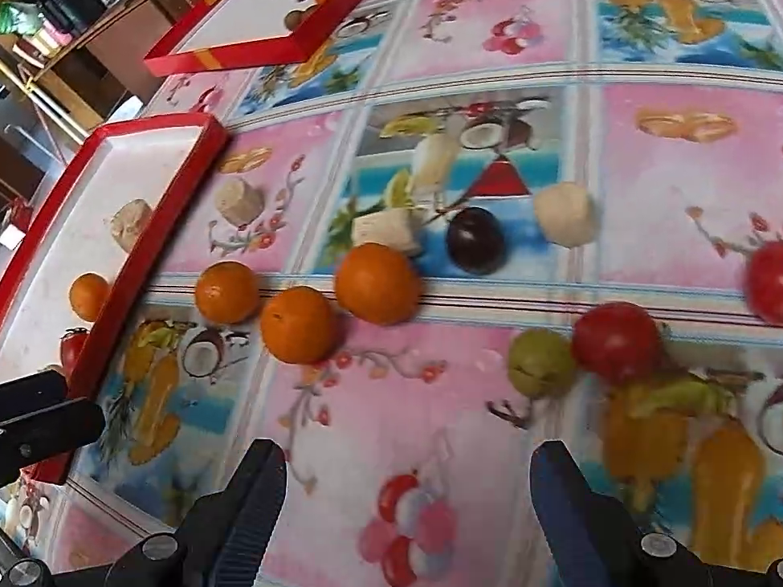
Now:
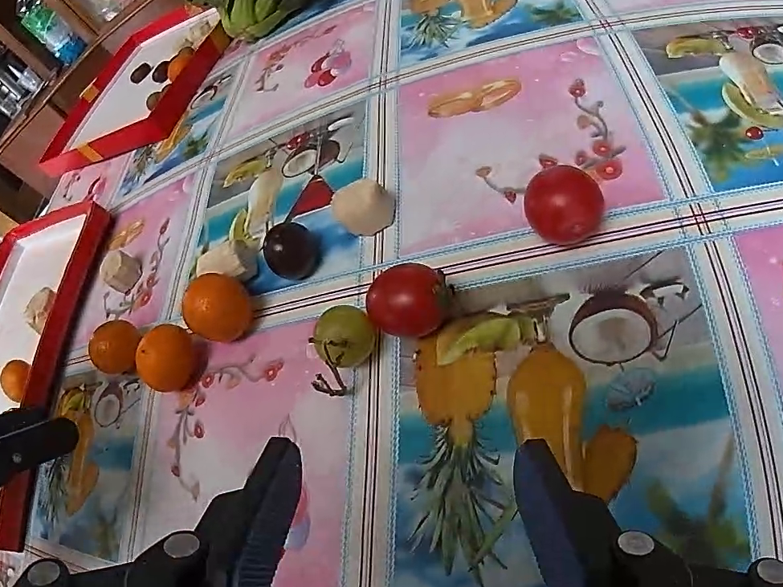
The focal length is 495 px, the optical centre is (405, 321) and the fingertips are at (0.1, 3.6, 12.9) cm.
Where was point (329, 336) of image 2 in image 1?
[535, 364]
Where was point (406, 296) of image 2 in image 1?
[620, 339]
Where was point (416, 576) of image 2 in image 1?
out of view
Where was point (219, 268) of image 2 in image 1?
[384, 239]
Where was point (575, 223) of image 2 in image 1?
out of view
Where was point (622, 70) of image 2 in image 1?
out of view
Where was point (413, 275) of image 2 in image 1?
[631, 317]
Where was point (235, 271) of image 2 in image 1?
[403, 246]
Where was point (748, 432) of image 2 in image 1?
out of view
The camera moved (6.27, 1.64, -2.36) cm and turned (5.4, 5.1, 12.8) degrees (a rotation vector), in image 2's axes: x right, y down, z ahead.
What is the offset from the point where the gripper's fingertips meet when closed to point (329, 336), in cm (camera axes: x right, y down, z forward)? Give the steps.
In image 1: (535, 364)
Lens distortion: small
Without the rotation = (535, 364) rotated by (-5.4, -5.1, -12.8) degrees = (502, 385)
Shift in x = 502 - 329 = 173 px
Pixels from centre = 502 - 405 = 97 px
Depth = (focal length * move right - pixels from centre * move ahead) / shift = (495 * 6.27 - 97 * (-2.36)) / 173 = (3103.65 - (-228.92)) / 173 = 3332.57 / 173 = 19.3 cm
Right of the camera = (x - centre x) * depth / focal length = (329 - 405) * 19.3 / 495 = -3.0 cm
Down from the camera = (y - centre y) * depth / focal length = (336 - 321) * 19.3 / 495 = 0.6 cm
From the fingertips = (right, down, depth) - fingertips = (-3.0, 0.6, 19.3) - (0.1, 3.6, 12.9) = (-3.1, -3.0, 6.4) cm
Between the fingers? no
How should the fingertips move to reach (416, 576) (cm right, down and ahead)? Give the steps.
In image 1: out of view, so can't triangulate
Depth ≈ 15.9 cm
Right of the camera ≈ 0.4 cm
Down from the camera ≈ 9.0 cm
From the fingertips = (right, down, depth) - fingertips = (0.4, 9.0, 15.9) - (0.1, 3.6, 12.9) = (0.3, 5.4, 3.0) cm
Between the fingers? no
